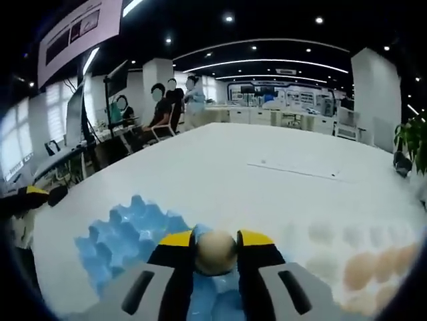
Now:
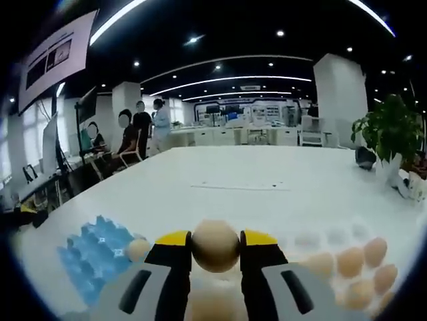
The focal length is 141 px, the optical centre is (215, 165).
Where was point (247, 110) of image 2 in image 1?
[282, 93]
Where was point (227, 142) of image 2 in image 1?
[263, 123]
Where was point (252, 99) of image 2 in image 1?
[286, 84]
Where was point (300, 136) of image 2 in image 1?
[336, 128]
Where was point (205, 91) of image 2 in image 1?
[239, 71]
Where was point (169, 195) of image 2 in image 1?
[224, 172]
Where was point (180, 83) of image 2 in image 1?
[214, 62]
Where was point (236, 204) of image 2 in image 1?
[304, 189]
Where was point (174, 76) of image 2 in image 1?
[208, 54]
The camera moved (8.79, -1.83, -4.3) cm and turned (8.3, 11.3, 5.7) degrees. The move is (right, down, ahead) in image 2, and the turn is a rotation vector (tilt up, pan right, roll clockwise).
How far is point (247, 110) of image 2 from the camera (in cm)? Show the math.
In image 1: (282, 93)
Lens distortion: too large to triangulate
Depth ≈ 511.1 cm
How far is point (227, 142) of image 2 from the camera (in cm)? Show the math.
In image 1: (263, 123)
Lens distortion: small
With the camera's turn undone = (263, 123) rotated by (-8.3, -11.3, -5.7) degrees = (229, 143)
Shift in x = 229 - 227 = 2 px, too small to triangulate
Depth ≈ 262.9 cm
